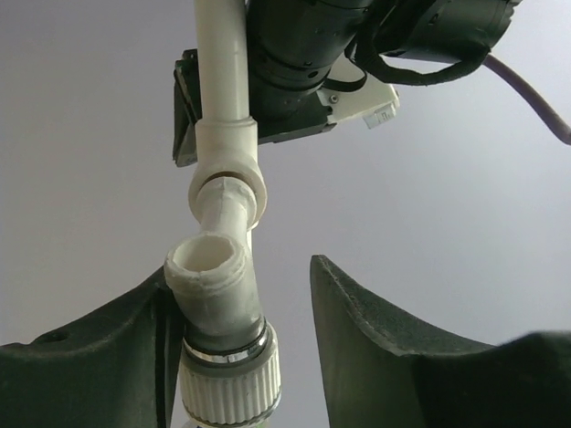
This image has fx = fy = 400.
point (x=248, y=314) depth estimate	4.9 inches.
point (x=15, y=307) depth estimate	25.2 inches.
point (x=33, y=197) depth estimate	25.7 inches.
